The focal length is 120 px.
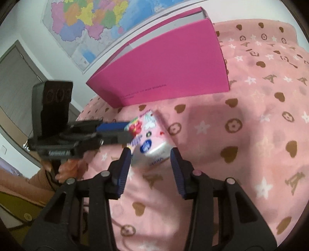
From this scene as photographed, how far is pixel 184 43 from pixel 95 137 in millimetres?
155

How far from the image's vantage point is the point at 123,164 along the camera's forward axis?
88 millimetres

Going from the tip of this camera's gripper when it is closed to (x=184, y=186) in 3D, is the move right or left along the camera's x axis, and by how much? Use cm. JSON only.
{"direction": "right", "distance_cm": 2.2}

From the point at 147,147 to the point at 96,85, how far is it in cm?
20.7

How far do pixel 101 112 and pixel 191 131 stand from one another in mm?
295

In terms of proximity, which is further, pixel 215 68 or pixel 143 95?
pixel 143 95

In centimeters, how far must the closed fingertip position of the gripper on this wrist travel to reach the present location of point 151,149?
1.0

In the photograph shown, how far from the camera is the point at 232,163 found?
0.086 meters

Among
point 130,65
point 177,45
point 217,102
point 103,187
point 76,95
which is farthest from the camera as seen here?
point 76,95

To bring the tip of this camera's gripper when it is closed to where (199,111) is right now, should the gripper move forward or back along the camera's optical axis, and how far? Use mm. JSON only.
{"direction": "forward", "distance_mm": 22}

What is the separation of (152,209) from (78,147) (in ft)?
0.342

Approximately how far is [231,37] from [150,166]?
0.381 metres

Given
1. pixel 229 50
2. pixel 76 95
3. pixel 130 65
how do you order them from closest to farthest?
1. pixel 130 65
2. pixel 229 50
3. pixel 76 95

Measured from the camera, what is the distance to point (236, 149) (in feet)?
0.302

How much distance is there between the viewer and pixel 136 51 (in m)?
0.142

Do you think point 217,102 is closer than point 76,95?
Yes

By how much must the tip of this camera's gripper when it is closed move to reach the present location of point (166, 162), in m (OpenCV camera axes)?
(0.018, 0.011, 0.001)

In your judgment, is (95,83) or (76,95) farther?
(76,95)

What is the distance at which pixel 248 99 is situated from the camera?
0.368 ft

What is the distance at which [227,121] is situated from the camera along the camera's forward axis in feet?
0.382

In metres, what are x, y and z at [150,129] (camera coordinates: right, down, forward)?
(0.000, 0.010, 0.143)

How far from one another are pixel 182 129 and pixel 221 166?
2.78 inches

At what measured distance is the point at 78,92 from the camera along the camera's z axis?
1036 mm

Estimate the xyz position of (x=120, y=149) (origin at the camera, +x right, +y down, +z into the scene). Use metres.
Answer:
(-0.048, 0.046, 0.192)

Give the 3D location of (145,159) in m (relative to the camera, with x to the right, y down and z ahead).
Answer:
(-0.005, 0.042, 0.125)

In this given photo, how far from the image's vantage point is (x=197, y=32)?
93 millimetres

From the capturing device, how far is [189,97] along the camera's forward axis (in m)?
0.180
